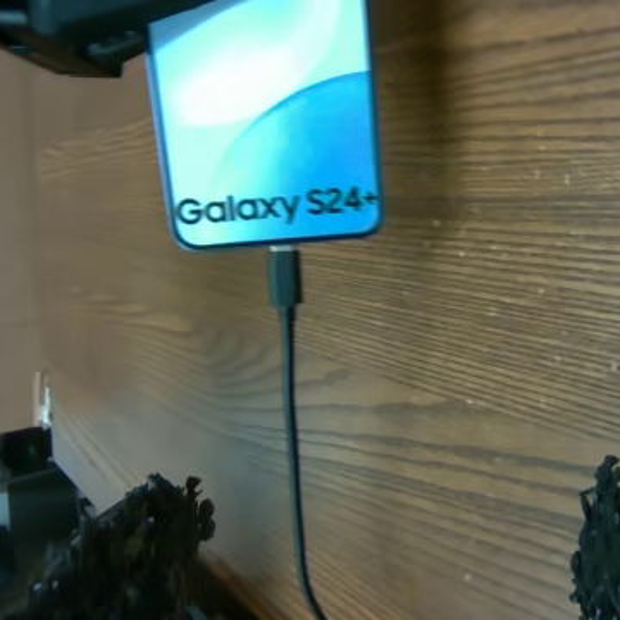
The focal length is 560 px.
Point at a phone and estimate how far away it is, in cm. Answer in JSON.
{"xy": [259, 62], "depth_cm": 19.0}
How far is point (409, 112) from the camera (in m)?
0.258
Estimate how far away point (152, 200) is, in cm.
47.0
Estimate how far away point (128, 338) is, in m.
0.534
